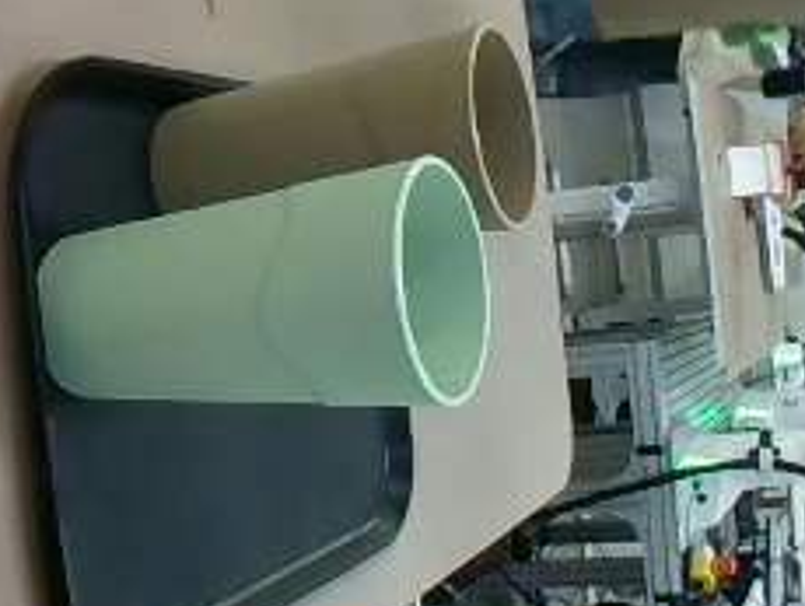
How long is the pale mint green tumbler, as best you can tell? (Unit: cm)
It's about 17.0 cm long.
